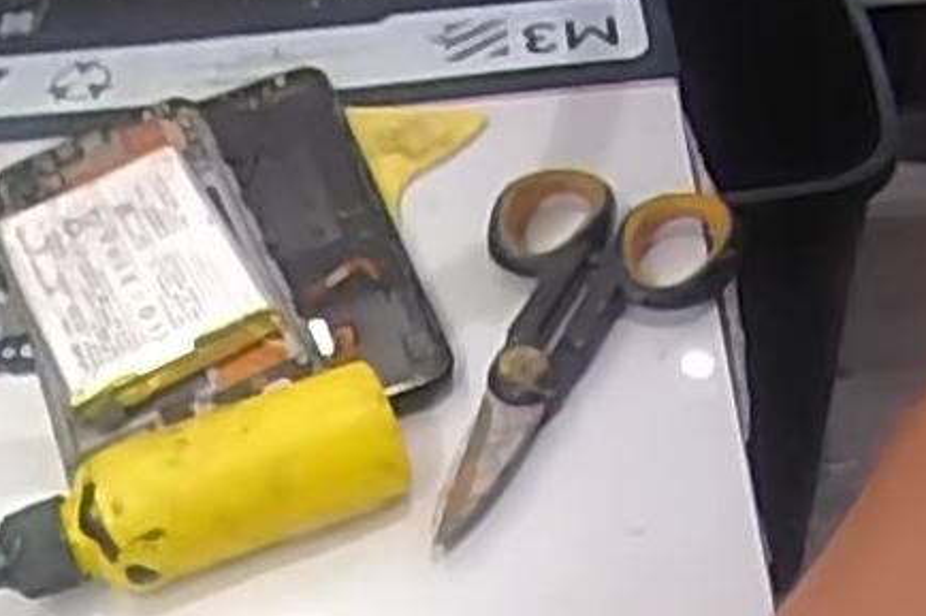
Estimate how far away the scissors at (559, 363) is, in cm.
39.7
